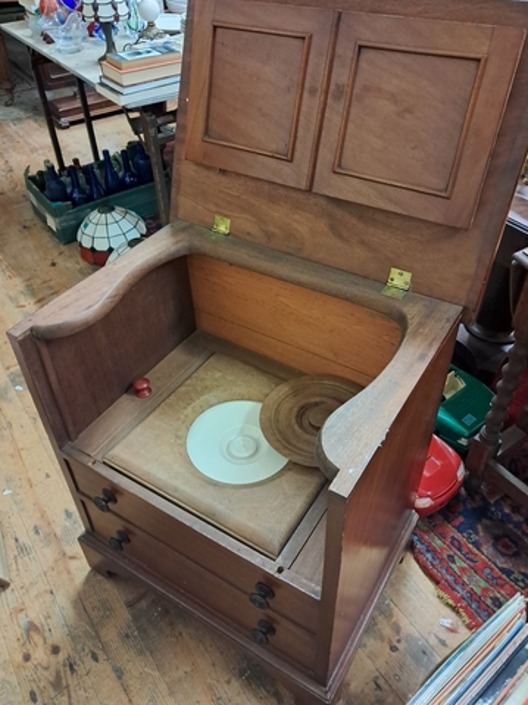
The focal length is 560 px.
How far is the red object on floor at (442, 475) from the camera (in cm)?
135.0
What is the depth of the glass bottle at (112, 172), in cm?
231.6
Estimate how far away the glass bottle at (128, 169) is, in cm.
237.9
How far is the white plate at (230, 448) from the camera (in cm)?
100.0
